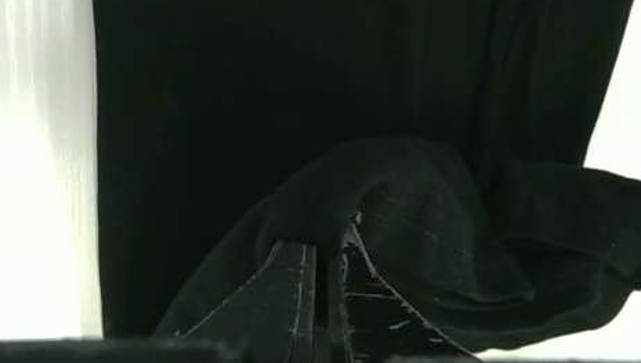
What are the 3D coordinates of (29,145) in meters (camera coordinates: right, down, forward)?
(-0.095, -0.012, 0.193)

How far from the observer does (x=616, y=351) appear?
18.21 inches

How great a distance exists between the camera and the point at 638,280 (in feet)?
0.82

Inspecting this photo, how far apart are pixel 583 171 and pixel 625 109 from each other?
135mm

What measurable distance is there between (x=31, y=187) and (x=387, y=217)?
0.12 meters

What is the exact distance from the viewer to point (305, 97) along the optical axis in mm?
233

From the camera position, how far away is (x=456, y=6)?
25.6 cm

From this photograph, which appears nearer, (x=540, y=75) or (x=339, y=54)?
(x=339, y=54)

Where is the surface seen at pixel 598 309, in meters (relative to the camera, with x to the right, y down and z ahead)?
(0.115, 0.053, 0.247)

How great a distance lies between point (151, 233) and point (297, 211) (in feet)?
0.33

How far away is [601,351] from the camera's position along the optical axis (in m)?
0.45

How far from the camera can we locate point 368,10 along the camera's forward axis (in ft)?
0.77

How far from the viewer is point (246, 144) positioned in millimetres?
228

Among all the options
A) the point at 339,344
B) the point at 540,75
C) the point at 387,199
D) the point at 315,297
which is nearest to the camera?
the point at 339,344

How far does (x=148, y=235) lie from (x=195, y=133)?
0.04 meters

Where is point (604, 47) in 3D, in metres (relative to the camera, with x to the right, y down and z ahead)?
(0.152, -0.072, 0.315)

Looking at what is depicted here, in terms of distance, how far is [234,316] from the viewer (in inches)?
3.43

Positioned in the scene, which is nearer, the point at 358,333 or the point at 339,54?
the point at 358,333

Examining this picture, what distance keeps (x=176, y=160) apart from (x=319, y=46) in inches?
2.73

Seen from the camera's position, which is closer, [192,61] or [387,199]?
[387,199]

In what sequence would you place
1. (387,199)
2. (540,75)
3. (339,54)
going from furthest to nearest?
(540,75) → (339,54) → (387,199)

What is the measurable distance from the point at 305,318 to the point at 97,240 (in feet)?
0.49

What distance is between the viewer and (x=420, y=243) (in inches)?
7.80
